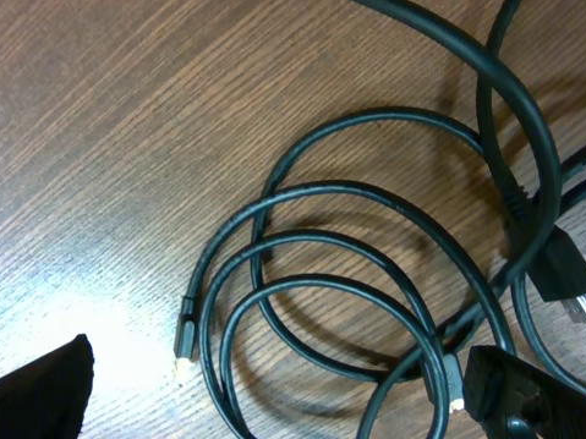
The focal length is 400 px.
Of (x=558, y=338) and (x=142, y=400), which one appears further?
(x=142, y=400)

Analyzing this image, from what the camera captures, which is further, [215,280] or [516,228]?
[215,280]

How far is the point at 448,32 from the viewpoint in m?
0.10

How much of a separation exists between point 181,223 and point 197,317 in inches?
1.89

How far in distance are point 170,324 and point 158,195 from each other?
0.218 ft

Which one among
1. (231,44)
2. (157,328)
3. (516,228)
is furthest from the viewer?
(157,328)

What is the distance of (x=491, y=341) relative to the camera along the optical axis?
18.3 cm

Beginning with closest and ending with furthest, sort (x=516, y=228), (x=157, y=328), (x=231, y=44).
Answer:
1. (x=516, y=228)
2. (x=231, y=44)
3. (x=157, y=328)

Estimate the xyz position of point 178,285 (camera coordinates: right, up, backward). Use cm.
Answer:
(-5.8, -3.3, -19.8)

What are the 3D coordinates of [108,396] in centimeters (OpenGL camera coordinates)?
(-10.0, -9.6, -21.1)

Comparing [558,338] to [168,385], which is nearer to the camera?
[558,338]

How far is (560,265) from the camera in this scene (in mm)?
135

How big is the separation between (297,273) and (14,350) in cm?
16.5

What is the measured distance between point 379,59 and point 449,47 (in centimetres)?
7.8

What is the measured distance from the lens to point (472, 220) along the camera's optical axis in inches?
7.04

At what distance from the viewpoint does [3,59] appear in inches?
7.67

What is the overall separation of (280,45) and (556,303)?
169 mm

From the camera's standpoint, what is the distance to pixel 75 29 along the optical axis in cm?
18.9

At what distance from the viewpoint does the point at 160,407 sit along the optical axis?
208 mm

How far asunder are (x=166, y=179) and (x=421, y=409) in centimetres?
16.6

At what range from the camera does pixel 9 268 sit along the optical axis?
8.23 inches

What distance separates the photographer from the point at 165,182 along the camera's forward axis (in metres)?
0.19

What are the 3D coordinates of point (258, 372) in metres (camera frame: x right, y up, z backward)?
(-0.017, -0.077, -0.199)
